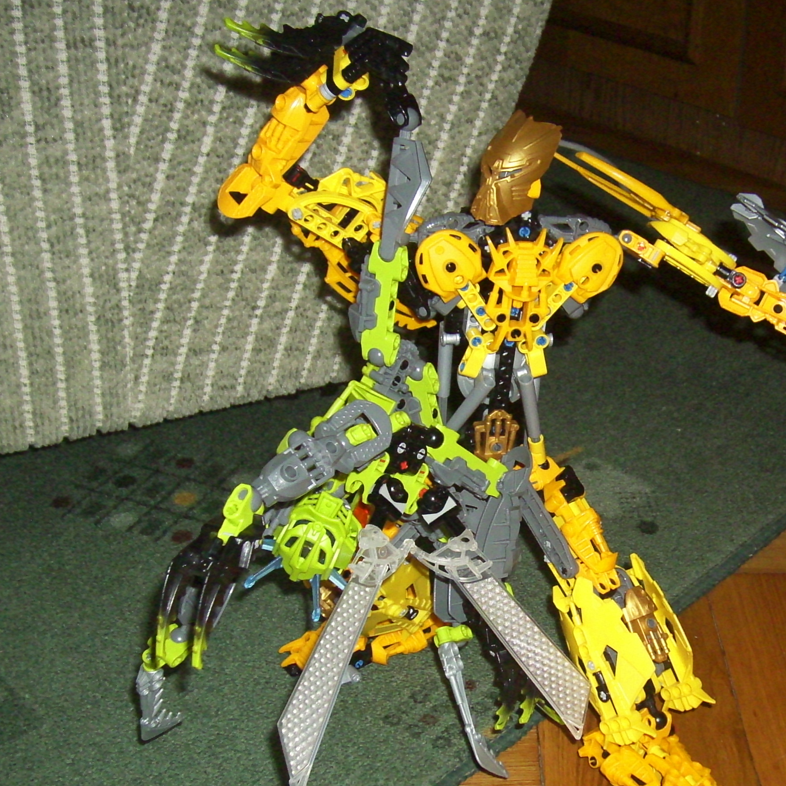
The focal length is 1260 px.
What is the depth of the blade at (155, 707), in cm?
71.0
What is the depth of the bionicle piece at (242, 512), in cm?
64.2
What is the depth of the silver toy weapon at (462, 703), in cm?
70.5
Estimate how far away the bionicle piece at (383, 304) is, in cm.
60.5
